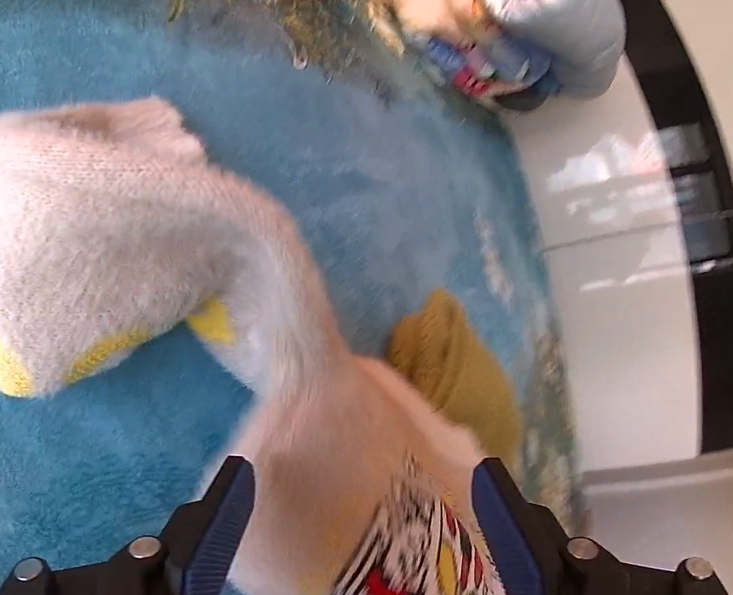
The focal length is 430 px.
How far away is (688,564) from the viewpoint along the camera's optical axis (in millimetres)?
56

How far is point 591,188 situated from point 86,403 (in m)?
1.58

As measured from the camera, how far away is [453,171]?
0.69 meters

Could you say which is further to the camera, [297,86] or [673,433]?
[673,433]

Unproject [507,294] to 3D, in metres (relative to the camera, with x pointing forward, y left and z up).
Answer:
(0.799, -0.272, 0.010)

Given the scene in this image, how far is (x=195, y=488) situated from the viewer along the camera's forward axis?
0.20 metres

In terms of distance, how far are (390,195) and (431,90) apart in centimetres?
38.1

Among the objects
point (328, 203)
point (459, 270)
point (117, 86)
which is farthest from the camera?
point (459, 270)

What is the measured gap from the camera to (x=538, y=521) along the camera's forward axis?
7.8 centimetres

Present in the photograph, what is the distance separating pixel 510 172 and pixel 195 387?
45.34 inches

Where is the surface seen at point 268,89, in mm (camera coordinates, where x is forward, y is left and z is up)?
(333, 83, 182)

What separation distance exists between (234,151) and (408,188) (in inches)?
10.79

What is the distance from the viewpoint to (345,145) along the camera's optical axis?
1.372 feet

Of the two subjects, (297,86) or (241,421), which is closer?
(241,421)

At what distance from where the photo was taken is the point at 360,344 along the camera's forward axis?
1.183 feet

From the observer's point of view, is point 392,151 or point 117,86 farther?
point 392,151

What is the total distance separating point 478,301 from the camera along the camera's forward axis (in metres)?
0.65

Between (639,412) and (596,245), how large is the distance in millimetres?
706

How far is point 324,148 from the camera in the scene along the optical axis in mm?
386

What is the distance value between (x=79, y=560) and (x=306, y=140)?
13.95 inches

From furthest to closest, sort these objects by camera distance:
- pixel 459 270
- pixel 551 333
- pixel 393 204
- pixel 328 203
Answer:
pixel 551 333 → pixel 459 270 → pixel 393 204 → pixel 328 203

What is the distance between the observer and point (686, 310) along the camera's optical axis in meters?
1.29

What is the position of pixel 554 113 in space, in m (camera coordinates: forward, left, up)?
(1.332, -0.667, 0.680)
